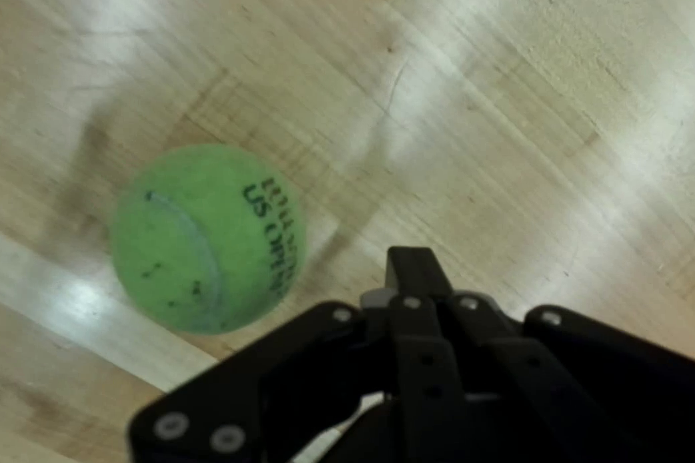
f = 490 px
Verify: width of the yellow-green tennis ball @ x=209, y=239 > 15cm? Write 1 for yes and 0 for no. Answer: 0
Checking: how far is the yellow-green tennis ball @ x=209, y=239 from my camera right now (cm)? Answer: 14.1cm
